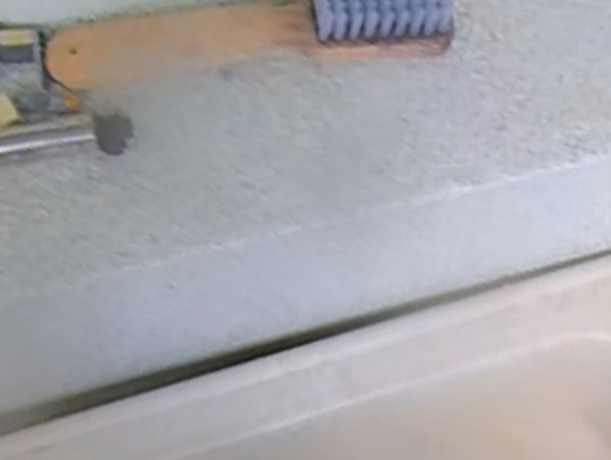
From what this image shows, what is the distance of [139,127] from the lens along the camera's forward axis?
0.433 metres

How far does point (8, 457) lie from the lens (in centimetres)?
50.0

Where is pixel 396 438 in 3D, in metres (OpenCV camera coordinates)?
(0.063, 0.145, 0.599)

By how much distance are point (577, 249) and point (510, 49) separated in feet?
0.503

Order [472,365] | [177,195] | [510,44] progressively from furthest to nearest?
[472,365] > [510,44] > [177,195]

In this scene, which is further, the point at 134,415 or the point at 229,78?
the point at 134,415

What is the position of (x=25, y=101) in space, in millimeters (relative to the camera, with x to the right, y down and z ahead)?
(-140, -64, 432)

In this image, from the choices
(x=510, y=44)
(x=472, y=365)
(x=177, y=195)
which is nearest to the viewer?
(x=177, y=195)

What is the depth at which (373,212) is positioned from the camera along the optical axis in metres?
0.425

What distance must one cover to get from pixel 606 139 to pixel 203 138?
0.202 meters

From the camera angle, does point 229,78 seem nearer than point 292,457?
Yes

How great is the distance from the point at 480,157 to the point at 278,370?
0.182 m

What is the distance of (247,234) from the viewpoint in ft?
1.370

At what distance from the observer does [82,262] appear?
1.330 ft

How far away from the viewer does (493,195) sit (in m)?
0.443

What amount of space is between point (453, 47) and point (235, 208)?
146mm

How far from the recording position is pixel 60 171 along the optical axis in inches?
16.77

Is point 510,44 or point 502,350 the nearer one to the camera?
point 510,44

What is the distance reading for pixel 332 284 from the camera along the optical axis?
0.493m

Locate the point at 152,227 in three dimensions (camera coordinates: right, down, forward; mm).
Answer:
(-73, -1, 411)

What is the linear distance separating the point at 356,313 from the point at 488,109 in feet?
0.520

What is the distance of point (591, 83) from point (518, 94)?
0.038 m

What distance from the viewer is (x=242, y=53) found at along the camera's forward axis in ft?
1.448
